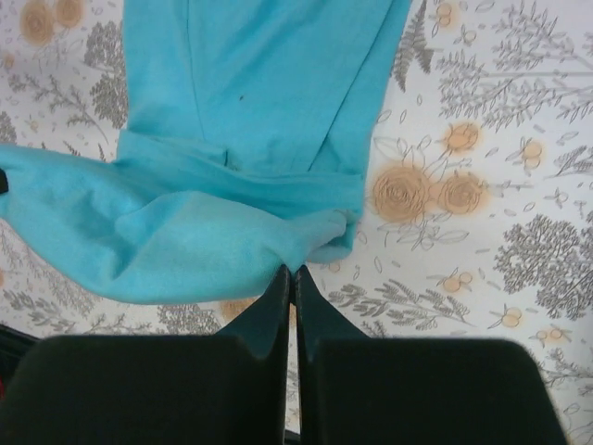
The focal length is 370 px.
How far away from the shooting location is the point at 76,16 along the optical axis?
323 mm

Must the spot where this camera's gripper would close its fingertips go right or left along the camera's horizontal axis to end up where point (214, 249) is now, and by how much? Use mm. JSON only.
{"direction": "left", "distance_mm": 35}

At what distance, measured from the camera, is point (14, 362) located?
0.438 metres

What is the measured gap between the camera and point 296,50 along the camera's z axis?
26.4 cm

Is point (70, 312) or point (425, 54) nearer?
point (425, 54)

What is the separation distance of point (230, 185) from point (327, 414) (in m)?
0.262

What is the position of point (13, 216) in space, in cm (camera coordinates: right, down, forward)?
(-15.5, -0.6, 19.7)

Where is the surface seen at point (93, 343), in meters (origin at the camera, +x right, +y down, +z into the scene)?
(-0.019, 0.011, 0.034)

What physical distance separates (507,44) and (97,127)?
34.0 centimetres

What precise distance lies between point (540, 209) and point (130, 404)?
0.918 ft

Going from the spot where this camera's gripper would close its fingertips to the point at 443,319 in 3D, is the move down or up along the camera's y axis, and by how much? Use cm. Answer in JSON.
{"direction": "down", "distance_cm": 5.2}

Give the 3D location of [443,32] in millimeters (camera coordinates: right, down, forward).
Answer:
(98, -129, 241)

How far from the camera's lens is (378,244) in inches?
11.06

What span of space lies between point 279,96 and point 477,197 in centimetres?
16.1

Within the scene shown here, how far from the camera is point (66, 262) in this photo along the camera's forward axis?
18.4 centimetres

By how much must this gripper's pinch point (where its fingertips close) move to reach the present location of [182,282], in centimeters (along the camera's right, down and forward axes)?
(-4.9, 0.5, 1.1)

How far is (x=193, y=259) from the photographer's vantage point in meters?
0.163

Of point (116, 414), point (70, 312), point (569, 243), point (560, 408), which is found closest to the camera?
point (116, 414)

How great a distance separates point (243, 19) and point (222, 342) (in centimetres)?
28.7

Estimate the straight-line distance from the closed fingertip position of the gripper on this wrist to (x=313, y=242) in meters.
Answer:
0.017

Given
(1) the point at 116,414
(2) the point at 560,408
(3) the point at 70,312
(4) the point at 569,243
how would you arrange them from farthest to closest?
(3) the point at 70,312 → (2) the point at 560,408 → (4) the point at 569,243 → (1) the point at 116,414

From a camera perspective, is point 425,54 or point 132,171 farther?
point 132,171

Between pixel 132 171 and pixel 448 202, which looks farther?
pixel 132 171

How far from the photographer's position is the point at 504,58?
0.233 metres

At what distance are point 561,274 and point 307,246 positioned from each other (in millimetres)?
205

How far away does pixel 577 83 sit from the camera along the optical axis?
225 mm

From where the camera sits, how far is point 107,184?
7.80 inches
